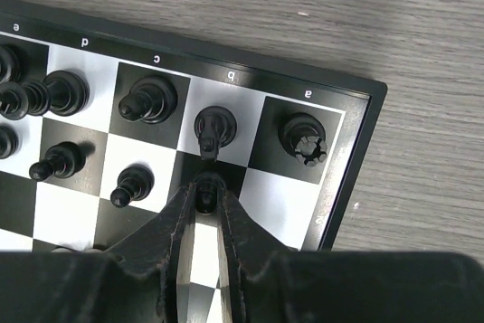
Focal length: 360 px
The left/right gap between the gripper fingers and the small black pawn at column 136, row 179 measures 1.2 inches left.
The fingertips would draw level with the small black pawn at column 136, row 179 after a forward move of 0.3 inches.
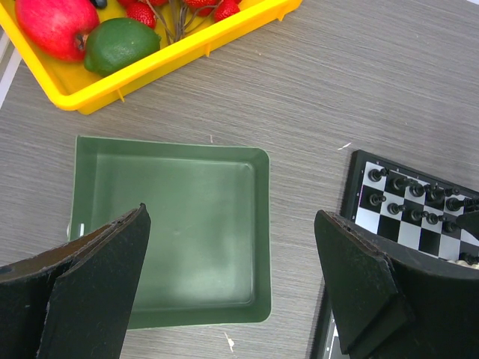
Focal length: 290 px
The left/right gap between the gripper fingers and the small black pawn at column 376, row 200 measures 7.2 inches right.
The fingertips would draw level with the green tray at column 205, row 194 after a forward move of 5.3 inches.
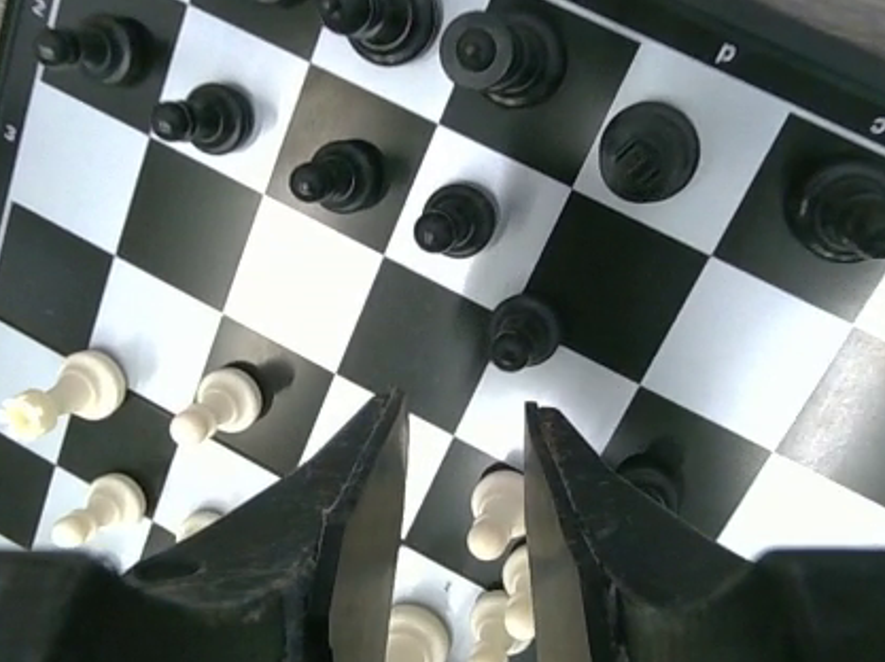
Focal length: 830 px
The left/right gap between the gripper fingers and the board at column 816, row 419 measures 2.9 inches right.
The fingertips would draw level with the small black pawn at column 508, row 58 after a forward move of 1.4 inches.
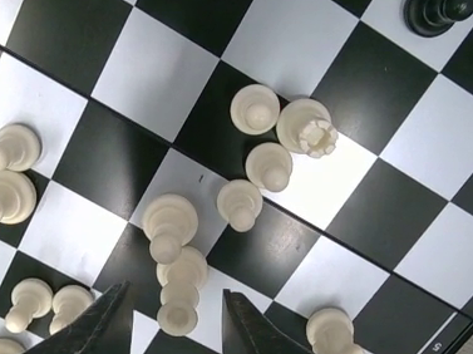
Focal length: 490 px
The left/right gap between the gripper fingers and the small black pawn at column 437, row 4 measures 2.9 inches right.
The fingertips would draw level with the small black pawn at column 437, row 4 after a forward move of 2.3 inches.
